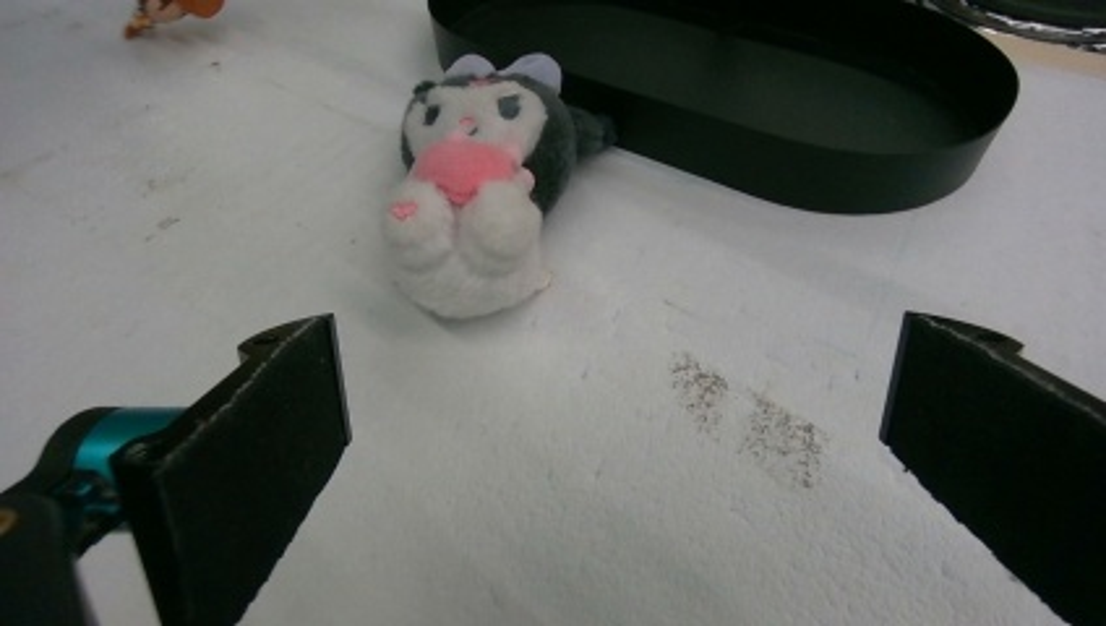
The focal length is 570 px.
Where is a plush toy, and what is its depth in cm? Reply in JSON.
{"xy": [476, 183], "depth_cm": 16.6}
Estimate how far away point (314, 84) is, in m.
0.31
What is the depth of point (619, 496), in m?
0.16
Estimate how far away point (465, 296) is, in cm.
17.4
